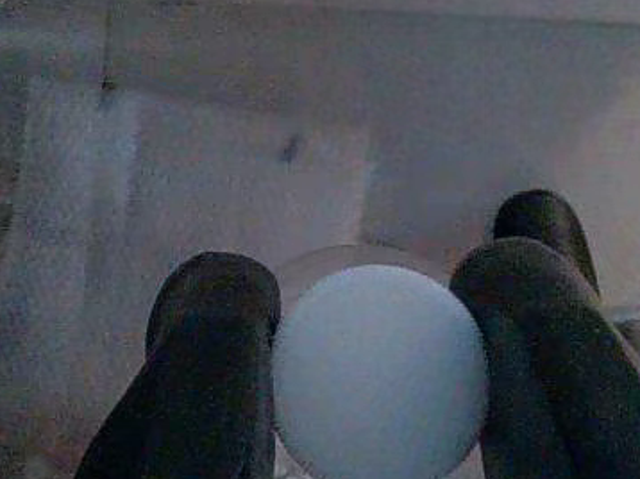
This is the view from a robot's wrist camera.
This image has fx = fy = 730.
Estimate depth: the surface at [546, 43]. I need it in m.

around 0.59m

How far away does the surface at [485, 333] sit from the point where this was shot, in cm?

around 9cm

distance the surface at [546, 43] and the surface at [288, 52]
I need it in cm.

around 21cm

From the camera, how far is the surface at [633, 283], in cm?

around 59cm

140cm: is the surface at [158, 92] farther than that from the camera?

nope

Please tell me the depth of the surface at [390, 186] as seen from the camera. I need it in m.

around 0.60m

